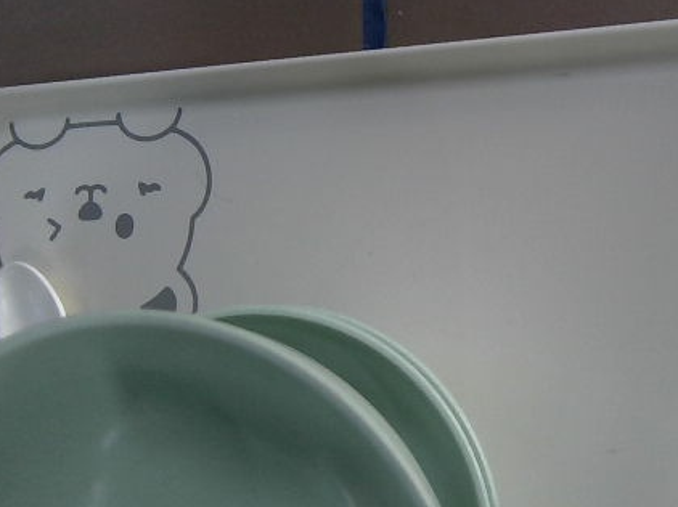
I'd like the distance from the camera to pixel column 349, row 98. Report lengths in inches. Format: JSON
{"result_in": 11.4}
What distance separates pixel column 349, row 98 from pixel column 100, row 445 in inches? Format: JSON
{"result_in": 6.1}
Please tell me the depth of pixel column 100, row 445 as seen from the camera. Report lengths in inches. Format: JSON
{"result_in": 7.9}
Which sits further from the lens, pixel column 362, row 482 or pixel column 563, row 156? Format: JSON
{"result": "pixel column 563, row 156"}
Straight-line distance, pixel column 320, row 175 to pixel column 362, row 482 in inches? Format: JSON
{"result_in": 5.2}
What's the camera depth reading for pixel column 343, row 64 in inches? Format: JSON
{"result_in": 11.3}
